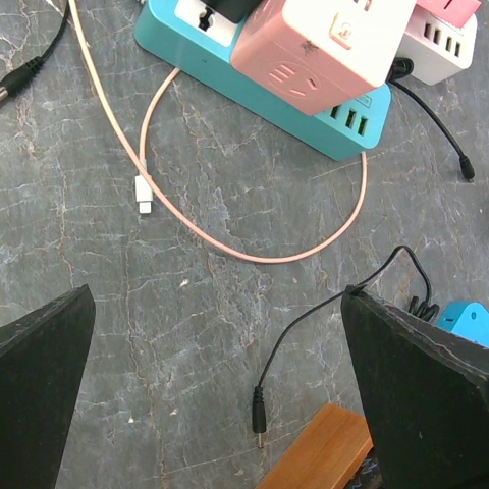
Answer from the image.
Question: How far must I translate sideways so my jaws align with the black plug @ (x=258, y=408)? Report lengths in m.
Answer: Right 0.023 m.

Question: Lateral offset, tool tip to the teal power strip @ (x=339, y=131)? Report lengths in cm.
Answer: Right 7.2 cm.

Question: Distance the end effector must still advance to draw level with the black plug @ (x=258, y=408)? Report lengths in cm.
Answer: 1.0 cm.

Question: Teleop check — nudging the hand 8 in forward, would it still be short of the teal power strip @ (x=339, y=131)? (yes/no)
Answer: No.

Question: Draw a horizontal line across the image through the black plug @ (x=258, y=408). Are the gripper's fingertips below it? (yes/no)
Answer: No.

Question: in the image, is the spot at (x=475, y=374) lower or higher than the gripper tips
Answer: Lower.

